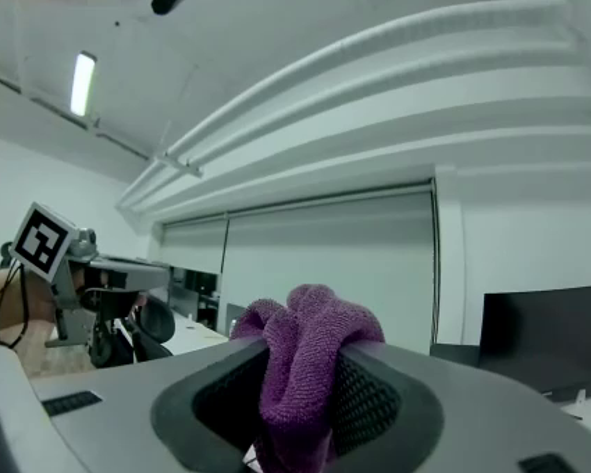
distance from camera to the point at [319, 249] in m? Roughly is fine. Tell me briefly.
About 1.4 m.
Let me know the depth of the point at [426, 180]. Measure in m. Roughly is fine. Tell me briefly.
Depth: 1.0 m.
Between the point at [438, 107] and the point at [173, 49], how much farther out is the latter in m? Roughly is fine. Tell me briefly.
I'd say 0.8 m.
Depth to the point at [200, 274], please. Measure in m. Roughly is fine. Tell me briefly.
Approximately 2.1 m.
